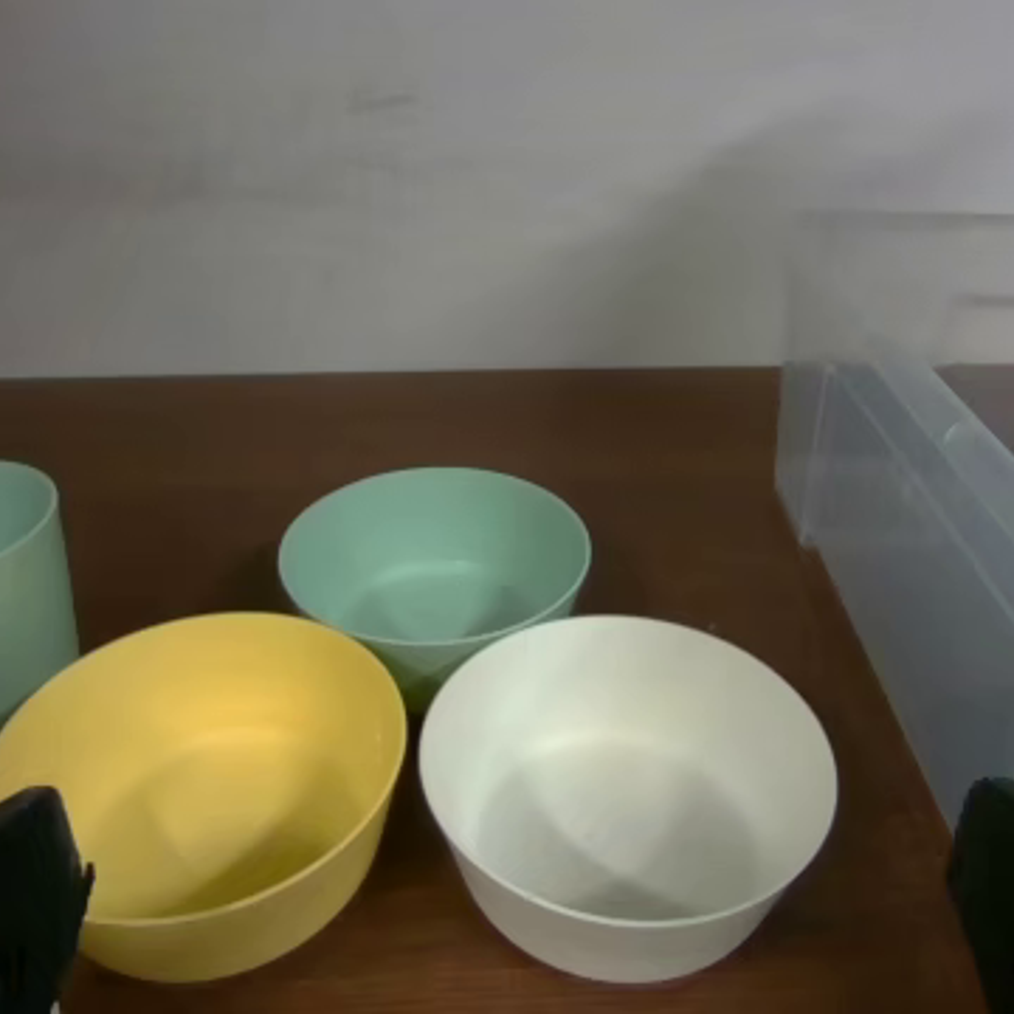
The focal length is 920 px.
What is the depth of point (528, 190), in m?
0.565
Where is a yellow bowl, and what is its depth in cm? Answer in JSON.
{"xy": [215, 733], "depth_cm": 32.2}
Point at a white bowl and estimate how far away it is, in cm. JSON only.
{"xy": [626, 764], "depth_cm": 31.8}
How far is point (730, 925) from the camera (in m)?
0.235
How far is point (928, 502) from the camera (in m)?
0.284
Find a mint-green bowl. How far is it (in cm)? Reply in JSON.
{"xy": [440, 553], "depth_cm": 41.6}
